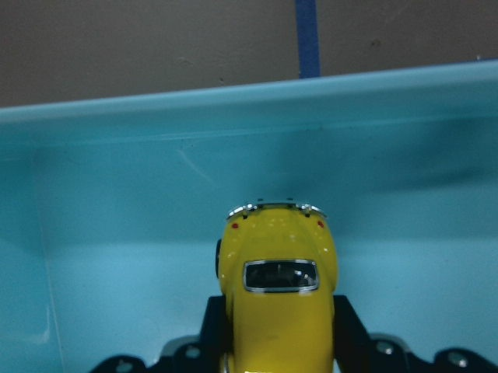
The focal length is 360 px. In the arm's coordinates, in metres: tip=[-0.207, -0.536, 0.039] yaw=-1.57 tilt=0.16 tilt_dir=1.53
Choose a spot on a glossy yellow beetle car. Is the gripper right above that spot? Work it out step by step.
Glossy yellow beetle car: at (275, 252)
Spot straight below the gripper: (277, 316)
Error right in the picture ≈ 0.002 m
Error up in the picture ≈ 0.035 m
Picture right, in the arm's axes = (cos(yaw), sin(yaw)) = (cos(-1.57), sin(-1.57)) = (0.001, -1.000)
Picture up, in the arm's axes = (-sin(yaw), cos(yaw)) = (1.000, 0.001)
Move = error right * picture right + error up * picture up = 0.002 * (0.001, -1.000) + 0.035 * (1.000, 0.001) = (0.035, -0.002) m
New position = tip + move = (-0.207, -0.536) + (0.035, -0.002) = (-0.172, -0.538) m
Distance to move = sqrt(0.035^2 + (-0.002)^2) = 0.035 m
Lined up (within 0.02 m)? 0.035 >= 0.02, so no
